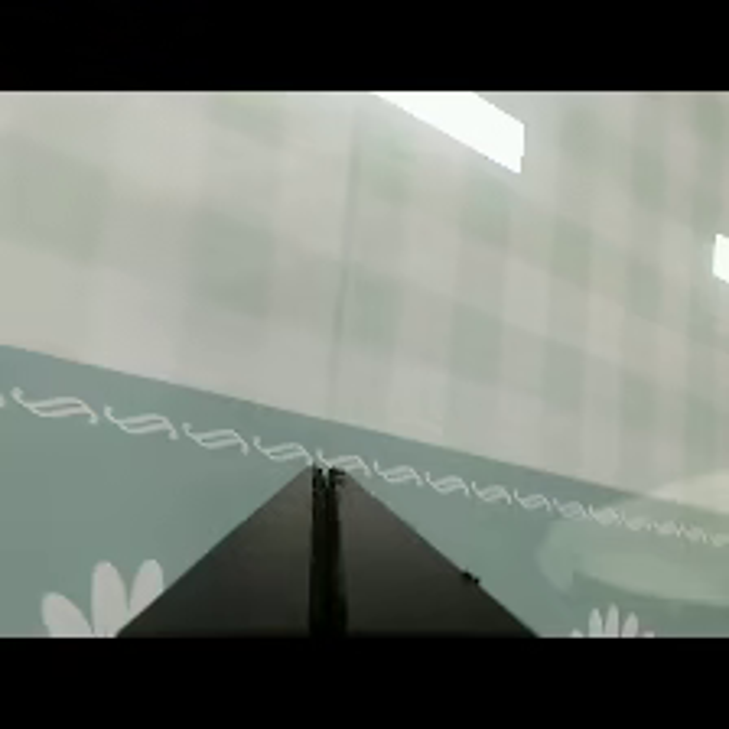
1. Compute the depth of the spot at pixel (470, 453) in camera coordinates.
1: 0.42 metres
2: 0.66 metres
1
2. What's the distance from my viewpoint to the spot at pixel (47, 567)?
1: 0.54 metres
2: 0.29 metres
2
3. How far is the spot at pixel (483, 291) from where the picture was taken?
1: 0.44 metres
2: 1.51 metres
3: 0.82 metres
1
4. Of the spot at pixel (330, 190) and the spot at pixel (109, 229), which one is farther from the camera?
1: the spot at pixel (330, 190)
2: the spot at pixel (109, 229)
1
